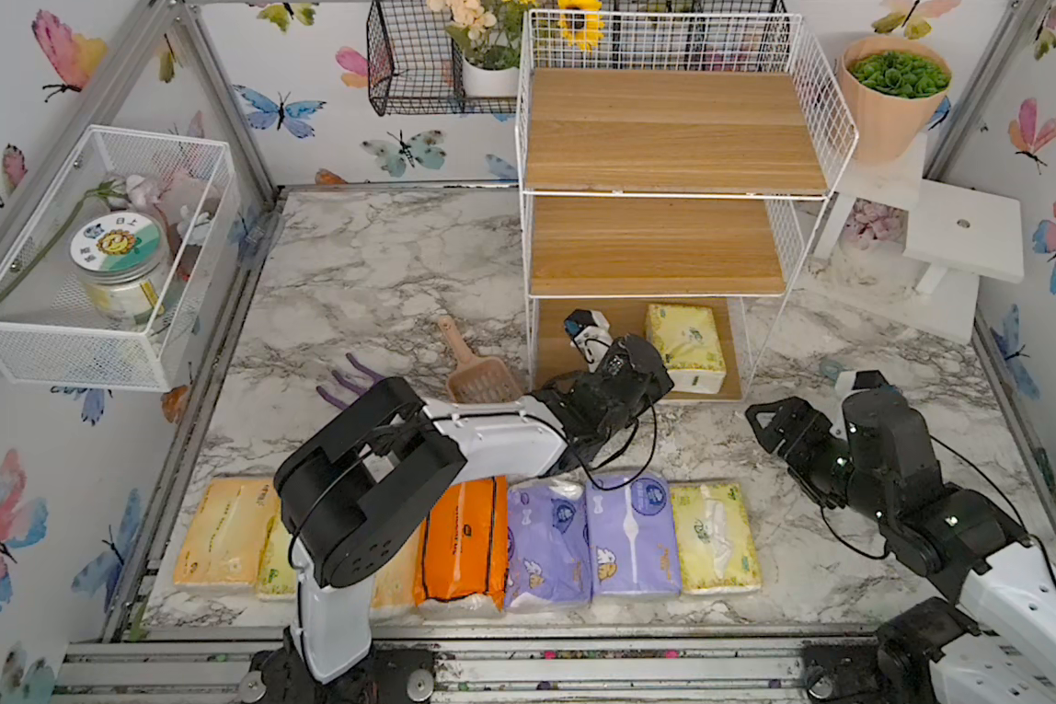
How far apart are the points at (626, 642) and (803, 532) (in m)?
0.256
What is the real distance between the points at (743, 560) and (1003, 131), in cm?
75.7
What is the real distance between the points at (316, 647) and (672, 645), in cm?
40.1
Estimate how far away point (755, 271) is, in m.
0.799
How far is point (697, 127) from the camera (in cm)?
71.9
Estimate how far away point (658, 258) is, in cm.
81.6
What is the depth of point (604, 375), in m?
0.710
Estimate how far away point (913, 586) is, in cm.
82.2
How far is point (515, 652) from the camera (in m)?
0.784
